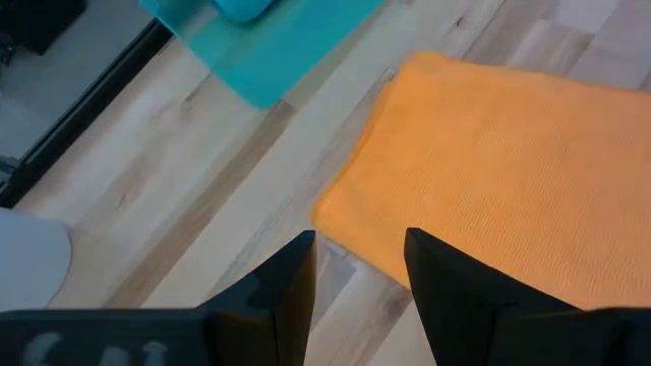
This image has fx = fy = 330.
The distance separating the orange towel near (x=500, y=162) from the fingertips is 19 cm.
